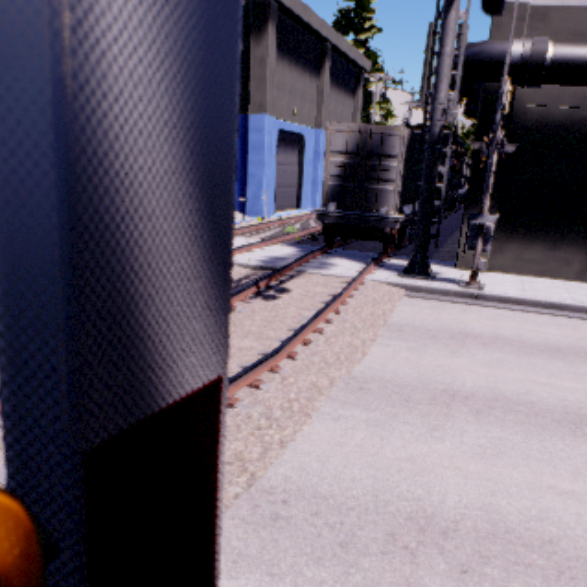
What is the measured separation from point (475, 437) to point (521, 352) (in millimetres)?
4504

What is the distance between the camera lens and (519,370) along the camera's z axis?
33.1 ft

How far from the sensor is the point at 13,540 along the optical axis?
0.36 metres

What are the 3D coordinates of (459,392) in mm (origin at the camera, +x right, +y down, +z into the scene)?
(2593, 1563, 8855)

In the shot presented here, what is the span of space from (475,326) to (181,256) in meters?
13.2

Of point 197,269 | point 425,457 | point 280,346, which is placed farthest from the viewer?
point 280,346

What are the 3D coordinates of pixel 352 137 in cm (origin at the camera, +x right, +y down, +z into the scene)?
(195, -477, 1950)

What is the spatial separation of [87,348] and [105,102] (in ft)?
0.52

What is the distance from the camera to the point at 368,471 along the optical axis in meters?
6.28

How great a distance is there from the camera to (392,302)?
14484mm

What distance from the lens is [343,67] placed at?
150 feet

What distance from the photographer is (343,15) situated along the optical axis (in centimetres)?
5457

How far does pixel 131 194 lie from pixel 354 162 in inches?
776

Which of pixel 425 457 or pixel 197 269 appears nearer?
pixel 197 269

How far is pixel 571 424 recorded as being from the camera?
7852 mm

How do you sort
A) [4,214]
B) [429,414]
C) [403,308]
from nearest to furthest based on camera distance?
1. [4,214]
2. [429,414]
3. [403,308]

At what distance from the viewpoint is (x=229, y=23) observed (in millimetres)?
563

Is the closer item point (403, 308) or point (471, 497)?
point (471, 497)

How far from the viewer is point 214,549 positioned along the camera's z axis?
2.13ft

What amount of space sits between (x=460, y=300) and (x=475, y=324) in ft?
7.24

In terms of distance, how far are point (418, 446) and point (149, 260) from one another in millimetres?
6975

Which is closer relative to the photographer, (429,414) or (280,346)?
(429,414)

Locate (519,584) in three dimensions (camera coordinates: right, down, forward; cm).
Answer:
(190, 243, 449)
